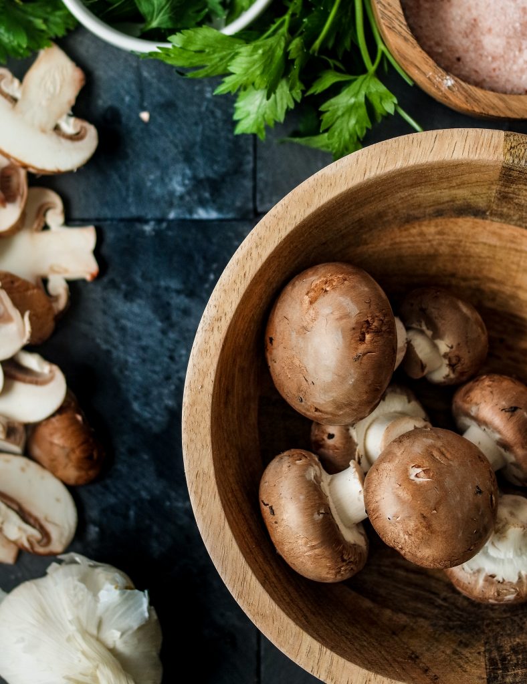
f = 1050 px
The camera sees the whole mushroom at (x=331, y=343) at a depth of 33.2 centimeters.
Along the camera's viewing axis, point (x=444, y=192) is 35.6 centimeters out.
A string stretched from point (x=287, y=520) to the whole mushroom at (x=331, y=343) would measure 6.0 centimeters.
